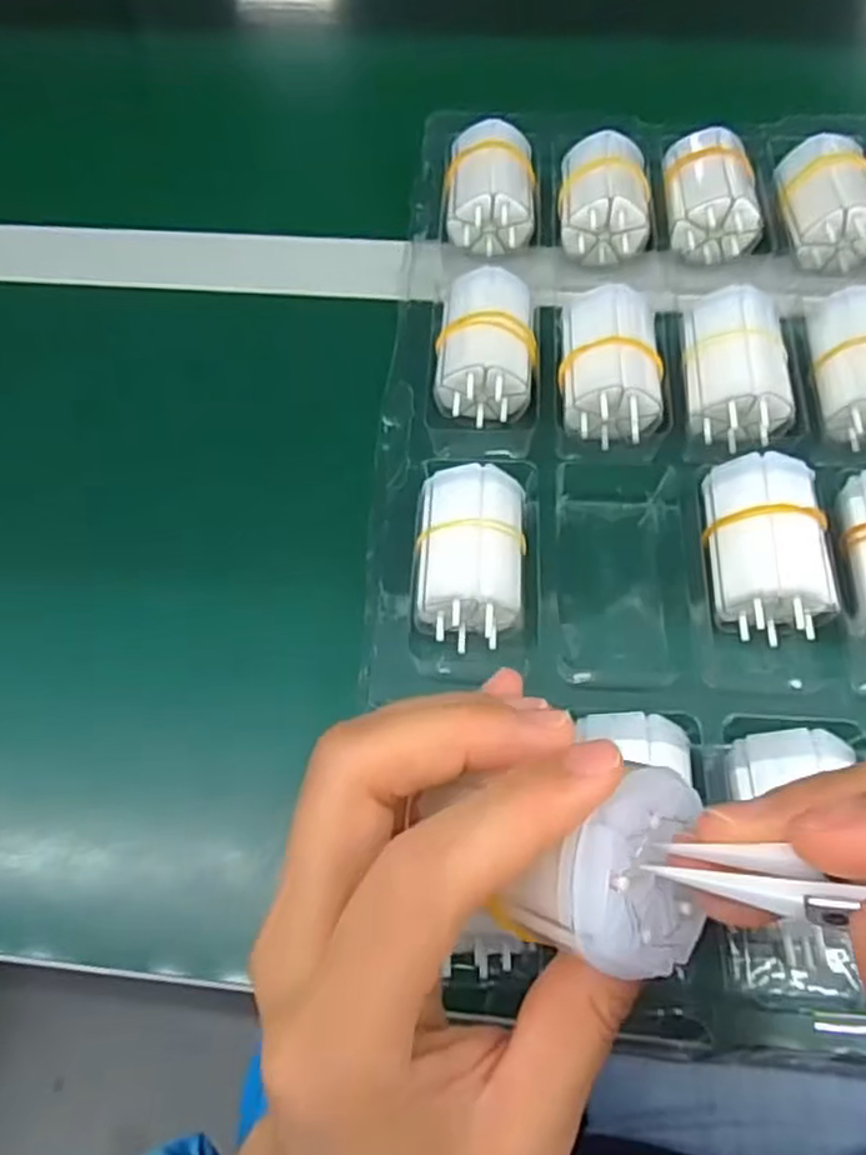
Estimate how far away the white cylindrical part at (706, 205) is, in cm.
36.4
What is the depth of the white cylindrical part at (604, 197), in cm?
36.4
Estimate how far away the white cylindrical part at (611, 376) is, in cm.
31.8
